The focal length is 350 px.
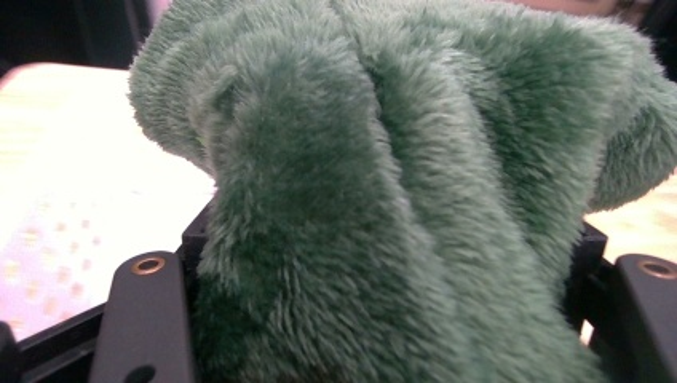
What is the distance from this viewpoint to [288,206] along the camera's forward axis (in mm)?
65

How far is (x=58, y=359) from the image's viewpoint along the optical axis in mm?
66

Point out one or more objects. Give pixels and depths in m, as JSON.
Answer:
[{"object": "fuzzy green plush cloth", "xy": [384, 184], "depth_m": 0.062}]

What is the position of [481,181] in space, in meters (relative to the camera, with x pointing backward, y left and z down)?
(-0.064, -0.026, -0.002)

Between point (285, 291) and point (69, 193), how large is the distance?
0.525 feet

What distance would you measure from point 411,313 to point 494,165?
0.033 m

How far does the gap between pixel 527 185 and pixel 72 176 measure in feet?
0.954

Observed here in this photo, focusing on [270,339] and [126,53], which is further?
[126,53]

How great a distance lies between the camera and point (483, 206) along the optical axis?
6.3 centimetres

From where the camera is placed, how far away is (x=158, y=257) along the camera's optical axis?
0.258ft

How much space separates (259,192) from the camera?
6.7 cm

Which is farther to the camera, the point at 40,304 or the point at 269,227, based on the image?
the point at 40,304

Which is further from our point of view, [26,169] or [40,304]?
[26,169]

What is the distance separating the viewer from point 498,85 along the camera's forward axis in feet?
0.227

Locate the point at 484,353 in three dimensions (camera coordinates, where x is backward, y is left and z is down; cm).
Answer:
(-5.6, -2.4, 2.7)

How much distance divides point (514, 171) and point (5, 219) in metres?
0.286

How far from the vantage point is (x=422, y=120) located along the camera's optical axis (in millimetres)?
65

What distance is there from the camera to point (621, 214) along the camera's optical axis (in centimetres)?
32.8
